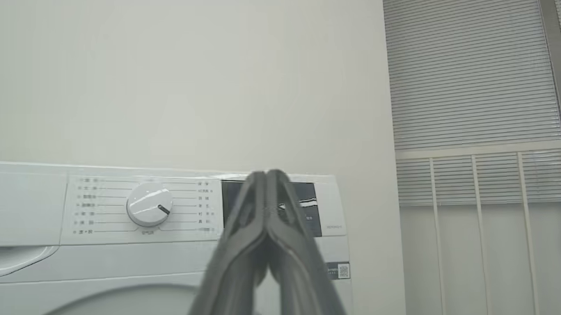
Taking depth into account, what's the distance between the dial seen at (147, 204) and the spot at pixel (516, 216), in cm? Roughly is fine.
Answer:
~153 cm
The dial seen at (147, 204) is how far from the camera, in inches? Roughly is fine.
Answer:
~17 in
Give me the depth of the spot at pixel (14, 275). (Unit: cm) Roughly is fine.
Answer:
~37 cm
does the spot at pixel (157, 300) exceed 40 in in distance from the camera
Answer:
No
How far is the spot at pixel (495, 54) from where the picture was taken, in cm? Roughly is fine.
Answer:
~141 cm
